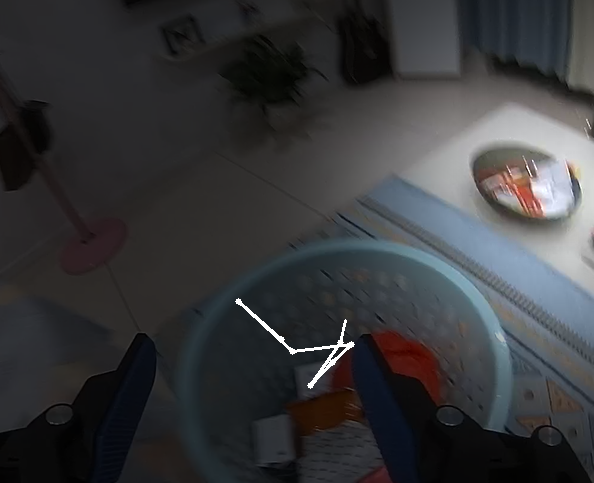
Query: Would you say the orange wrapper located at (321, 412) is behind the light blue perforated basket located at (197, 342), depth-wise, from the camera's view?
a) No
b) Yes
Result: b)
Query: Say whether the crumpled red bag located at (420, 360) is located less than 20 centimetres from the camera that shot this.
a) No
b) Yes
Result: a)
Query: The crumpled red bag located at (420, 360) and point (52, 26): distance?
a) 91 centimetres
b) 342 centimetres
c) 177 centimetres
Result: c)
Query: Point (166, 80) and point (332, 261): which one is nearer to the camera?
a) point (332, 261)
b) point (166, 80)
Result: a)
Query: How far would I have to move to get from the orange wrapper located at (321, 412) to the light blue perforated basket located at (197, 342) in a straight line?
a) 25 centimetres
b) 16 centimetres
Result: b)
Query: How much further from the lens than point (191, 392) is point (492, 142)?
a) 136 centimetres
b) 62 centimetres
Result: b)
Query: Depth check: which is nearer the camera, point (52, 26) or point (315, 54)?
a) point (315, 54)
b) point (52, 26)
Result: b)
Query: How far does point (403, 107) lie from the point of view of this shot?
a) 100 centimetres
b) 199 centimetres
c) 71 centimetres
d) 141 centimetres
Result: b)
